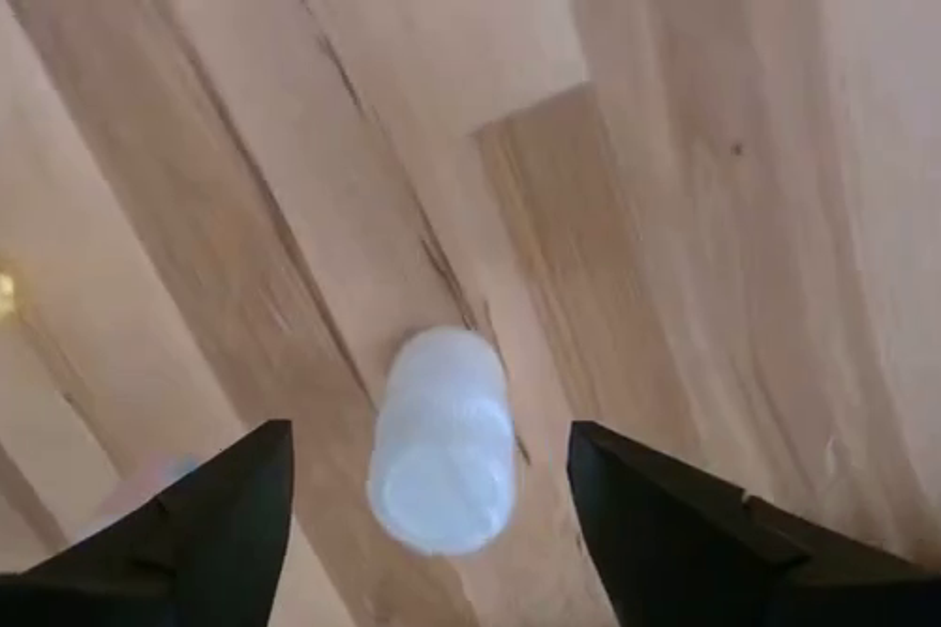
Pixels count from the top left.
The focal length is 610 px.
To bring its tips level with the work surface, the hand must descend 72 mm.
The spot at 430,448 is 57 mm above the work surface.
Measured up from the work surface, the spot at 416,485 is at 61 mm.
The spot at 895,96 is 0 mm above the work surface.
